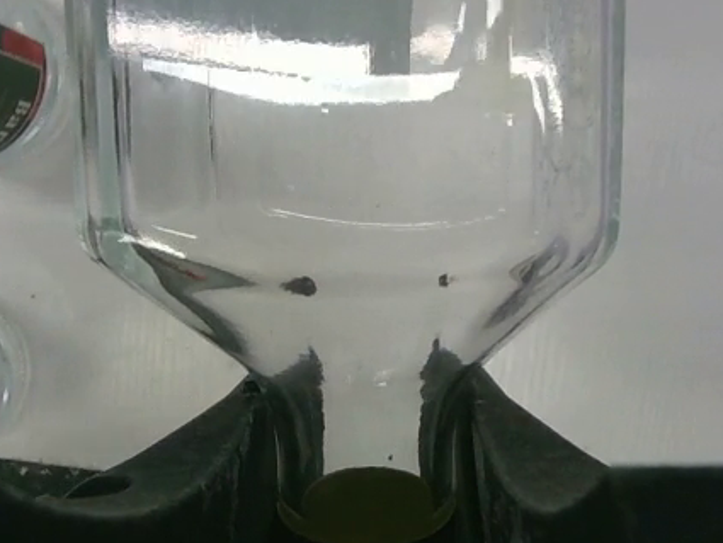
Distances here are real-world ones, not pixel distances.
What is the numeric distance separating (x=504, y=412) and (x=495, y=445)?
0.046ft

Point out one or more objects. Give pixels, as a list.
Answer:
- clear bottle (346,75)

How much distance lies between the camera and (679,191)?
1.150ft

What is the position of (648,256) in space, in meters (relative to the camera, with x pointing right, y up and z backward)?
(0.157, 0.008, -0.355)

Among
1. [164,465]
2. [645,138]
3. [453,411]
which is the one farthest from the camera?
[645,138]

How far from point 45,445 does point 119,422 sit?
0.141 feet

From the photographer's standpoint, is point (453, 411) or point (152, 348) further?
point (152, 348)

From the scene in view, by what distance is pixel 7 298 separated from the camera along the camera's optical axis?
1.187 feet

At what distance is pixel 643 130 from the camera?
0.35 metres

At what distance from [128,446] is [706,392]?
0.32 m

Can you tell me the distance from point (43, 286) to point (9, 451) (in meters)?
0.09

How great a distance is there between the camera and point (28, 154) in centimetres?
35.0

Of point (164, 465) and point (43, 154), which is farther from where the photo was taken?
point (43, 154)

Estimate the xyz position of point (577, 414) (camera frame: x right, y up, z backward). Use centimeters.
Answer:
(12.0, -8.0, -36.6)

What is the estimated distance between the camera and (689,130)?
347 millimetres

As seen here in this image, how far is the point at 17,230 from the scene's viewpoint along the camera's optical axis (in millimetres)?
358

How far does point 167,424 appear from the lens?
1.212ft

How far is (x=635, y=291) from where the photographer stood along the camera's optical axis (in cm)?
35.7
